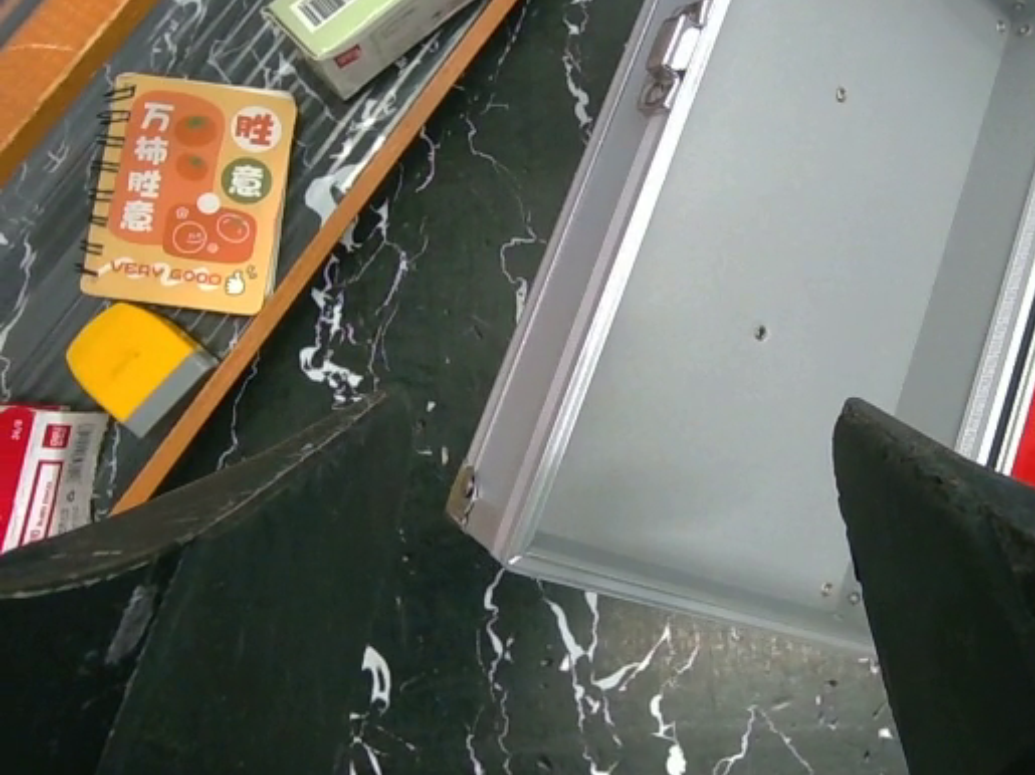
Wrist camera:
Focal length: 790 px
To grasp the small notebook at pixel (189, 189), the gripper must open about 3.2 inches.
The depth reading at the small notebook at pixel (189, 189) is 14.1 inches.
